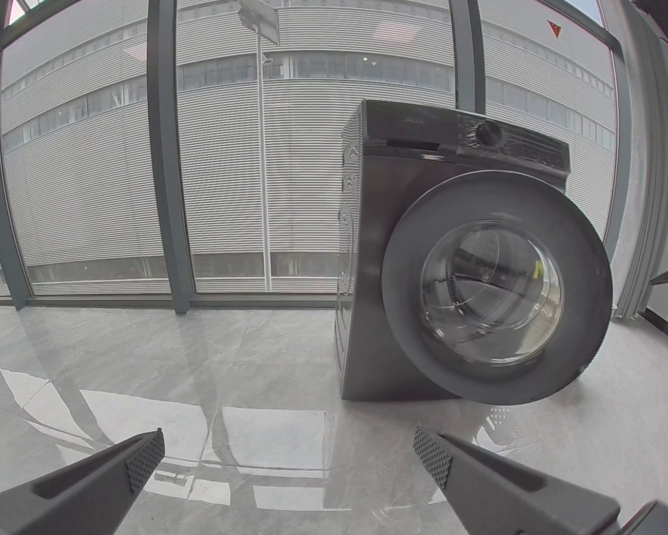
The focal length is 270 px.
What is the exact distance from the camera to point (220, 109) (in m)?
1.126

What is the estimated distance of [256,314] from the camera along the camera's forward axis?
1.325 meters

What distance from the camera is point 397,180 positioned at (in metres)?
0.584

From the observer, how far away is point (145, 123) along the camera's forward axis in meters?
1.071

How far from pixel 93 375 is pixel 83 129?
1.346 m

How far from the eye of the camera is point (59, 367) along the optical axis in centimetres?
71.0

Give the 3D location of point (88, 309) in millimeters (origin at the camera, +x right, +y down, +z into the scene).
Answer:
(-1515, 228, 1208)

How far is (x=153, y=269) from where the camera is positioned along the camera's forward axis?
132.2 centimetres

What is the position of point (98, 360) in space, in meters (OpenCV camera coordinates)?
(-0.997, 0.380, 0.813)

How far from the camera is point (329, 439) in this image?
2.145 ft

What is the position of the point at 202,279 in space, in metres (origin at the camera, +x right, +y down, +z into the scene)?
(-0.737, 0.057, 1.382)

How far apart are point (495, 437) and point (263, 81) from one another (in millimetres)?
1672

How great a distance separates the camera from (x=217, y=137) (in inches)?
45.96

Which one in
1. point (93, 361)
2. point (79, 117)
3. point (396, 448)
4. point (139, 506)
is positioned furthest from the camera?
point (79, 117)

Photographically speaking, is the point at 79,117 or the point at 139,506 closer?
the point at 139,506

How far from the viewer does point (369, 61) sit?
3.747 feet

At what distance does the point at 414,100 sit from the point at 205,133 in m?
1.032

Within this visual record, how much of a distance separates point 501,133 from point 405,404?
80.4cm

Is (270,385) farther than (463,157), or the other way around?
(270,385)

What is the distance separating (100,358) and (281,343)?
0.824m

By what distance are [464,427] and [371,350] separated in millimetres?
403

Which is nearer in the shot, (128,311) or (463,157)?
(463,157)

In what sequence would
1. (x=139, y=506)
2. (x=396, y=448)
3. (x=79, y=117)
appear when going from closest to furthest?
(x=139, y=506) → (x=396, y=448) → (x=79, y=117)
